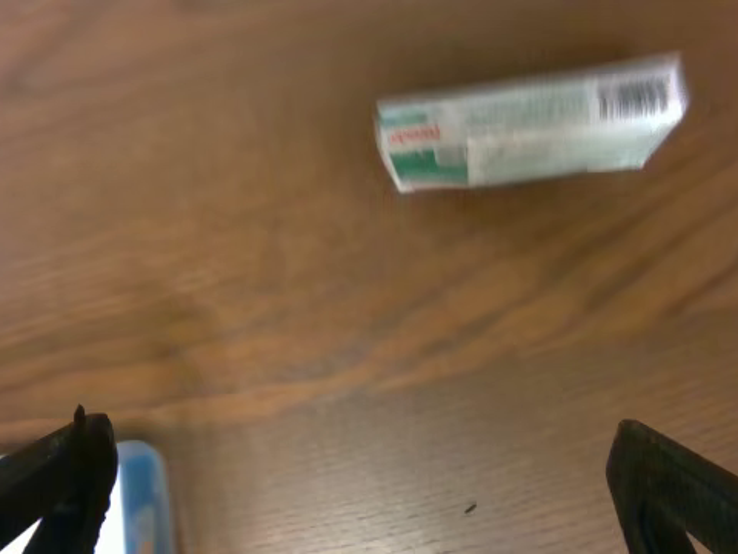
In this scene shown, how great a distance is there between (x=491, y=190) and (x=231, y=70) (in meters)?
0.17

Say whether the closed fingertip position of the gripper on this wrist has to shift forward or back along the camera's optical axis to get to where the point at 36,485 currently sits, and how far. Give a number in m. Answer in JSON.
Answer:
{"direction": "back", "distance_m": 0.023}

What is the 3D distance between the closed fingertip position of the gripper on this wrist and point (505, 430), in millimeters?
163

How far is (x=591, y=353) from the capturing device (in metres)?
0.24

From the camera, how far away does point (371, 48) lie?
0.28m

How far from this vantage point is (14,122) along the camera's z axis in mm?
319

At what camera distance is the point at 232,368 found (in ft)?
0.88

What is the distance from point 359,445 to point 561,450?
0.317ft

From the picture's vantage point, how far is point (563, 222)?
0.808ft

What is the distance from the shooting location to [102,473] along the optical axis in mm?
90

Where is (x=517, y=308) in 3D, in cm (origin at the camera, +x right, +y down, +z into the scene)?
(7.2, 1.5, 24.5)

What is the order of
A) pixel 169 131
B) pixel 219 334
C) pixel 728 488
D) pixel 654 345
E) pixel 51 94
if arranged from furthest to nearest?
pixel 51 94
pixel 169 131
pixel 219 334
pixel 654 345
pixel 728 488

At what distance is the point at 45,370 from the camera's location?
0.29 meters

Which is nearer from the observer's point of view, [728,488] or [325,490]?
[728,488]

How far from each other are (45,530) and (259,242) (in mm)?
204

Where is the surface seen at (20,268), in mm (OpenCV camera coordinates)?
(-216, -5, 303)

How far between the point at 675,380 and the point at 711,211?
0.08m

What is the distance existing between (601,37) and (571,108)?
8.4 centimetres

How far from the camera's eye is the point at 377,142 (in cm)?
27.1

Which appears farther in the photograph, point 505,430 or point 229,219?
point 229,219

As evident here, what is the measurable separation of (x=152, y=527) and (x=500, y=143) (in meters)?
0.25

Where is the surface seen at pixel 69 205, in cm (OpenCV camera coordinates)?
(-18.4, -4.4, 30.2)

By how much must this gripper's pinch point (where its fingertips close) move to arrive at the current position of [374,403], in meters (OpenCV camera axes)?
(0.004, 0.029, 0.157)

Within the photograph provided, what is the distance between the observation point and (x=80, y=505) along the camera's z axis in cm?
8.4

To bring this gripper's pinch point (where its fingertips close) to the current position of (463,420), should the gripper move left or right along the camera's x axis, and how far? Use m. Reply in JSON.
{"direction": "right", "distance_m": 0.047}

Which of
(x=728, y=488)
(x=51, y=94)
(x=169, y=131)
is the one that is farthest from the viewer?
(x=51, y=94)

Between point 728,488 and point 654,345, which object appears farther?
point 654,345
